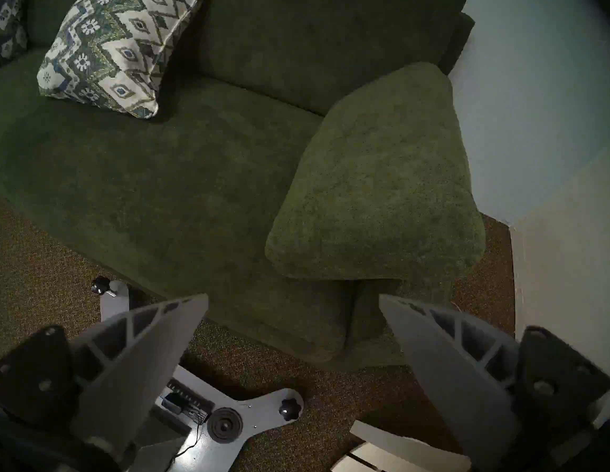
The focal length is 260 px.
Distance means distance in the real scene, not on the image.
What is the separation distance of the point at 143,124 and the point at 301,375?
0.882 metres

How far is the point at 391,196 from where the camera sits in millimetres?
292

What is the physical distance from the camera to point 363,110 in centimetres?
44.6

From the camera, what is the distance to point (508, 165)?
42.61 inches

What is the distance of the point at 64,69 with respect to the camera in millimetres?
436

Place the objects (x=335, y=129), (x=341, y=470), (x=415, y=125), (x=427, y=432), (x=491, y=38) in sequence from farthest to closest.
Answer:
(x=427, y=432) → (x=491, y=38) → (x=341, y=470) → (x=335, y=129) → (x=415, y=125)

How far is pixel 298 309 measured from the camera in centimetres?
42.9

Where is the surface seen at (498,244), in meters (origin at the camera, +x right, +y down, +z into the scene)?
(1.048, 0.048, 1.301)

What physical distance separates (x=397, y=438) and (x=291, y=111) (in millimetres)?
883

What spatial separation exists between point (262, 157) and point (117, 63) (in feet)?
1.203

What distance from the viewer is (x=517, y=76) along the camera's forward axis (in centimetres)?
77.0

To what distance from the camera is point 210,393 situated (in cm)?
69.7

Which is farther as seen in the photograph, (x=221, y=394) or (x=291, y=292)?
(x=221, y=394)

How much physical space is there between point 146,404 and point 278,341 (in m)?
0.415

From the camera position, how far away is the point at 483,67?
80.5 cm

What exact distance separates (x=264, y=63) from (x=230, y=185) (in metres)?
0.379

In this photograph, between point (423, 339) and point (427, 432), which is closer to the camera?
point (423, 339)

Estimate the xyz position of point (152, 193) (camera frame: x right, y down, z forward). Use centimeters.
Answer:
(-29.9, -8.4, 47.2)

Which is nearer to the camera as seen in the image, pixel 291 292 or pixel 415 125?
pixel 415 125

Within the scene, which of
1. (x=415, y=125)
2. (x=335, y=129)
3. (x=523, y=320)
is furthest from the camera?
(x=523, y=320)

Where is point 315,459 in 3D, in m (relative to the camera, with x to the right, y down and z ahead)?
(0.039, 0.723, 0.739)

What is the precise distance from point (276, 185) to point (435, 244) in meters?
0.349

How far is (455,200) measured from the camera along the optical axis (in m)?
0.270
